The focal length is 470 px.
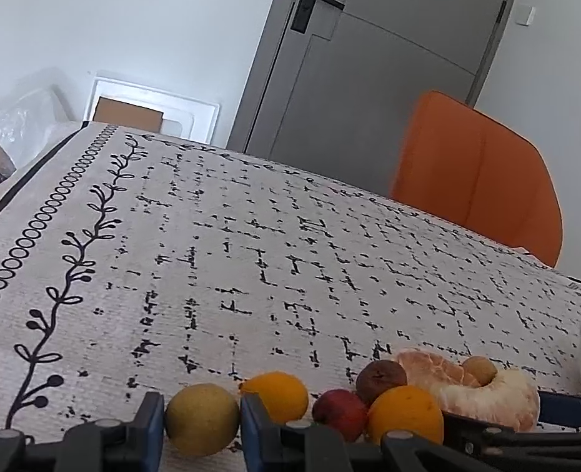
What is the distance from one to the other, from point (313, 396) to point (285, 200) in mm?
237

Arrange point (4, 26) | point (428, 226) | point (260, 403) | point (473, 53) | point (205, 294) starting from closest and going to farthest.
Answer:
point (260, 403), point (205, 294), point (428, 226), point (4, 26), point (473, 53)

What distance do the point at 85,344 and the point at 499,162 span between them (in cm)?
90.1

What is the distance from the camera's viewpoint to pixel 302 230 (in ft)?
1.233

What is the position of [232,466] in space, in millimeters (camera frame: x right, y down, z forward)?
(-20, 86, 159)

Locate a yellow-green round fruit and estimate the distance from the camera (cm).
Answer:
[202,419], 13.5 cm

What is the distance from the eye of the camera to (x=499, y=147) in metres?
0.887

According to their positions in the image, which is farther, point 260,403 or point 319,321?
point 319,321

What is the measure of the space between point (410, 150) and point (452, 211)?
176 millimetres

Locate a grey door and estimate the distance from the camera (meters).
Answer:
(391, 14), 1.576 meters

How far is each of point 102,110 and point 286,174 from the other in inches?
50.43

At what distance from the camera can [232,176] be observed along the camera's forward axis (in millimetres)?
428

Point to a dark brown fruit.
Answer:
[382,381]

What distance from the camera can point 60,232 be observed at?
9.83 inches

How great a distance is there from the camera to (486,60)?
5.539 feet

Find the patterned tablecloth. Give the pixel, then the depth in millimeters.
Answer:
(210, 264), 274 millimeters

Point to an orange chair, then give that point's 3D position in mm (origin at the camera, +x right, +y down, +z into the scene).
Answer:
(478, 177), at (382, -125, 882)

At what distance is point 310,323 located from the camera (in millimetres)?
257

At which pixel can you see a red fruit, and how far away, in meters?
(341, 411), 0.183 meters

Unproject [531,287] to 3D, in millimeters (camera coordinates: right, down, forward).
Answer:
(286, 50, 493)

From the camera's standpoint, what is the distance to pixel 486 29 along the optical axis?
164.4cm

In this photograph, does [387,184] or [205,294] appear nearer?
[205,294]

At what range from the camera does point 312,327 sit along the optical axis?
253mm
